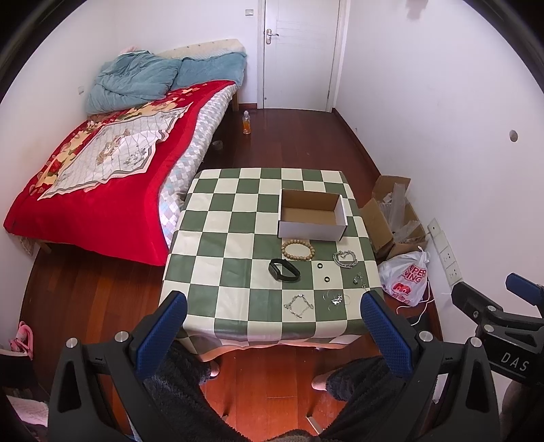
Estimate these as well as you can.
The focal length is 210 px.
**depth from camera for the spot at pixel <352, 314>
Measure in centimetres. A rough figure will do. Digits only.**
45

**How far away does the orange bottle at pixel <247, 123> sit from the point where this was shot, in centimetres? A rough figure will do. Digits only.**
177

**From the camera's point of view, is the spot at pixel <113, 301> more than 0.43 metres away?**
yes

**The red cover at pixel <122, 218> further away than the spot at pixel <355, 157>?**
no

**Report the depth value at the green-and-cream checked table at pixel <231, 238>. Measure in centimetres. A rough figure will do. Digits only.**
57

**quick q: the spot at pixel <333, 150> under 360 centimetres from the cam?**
yes

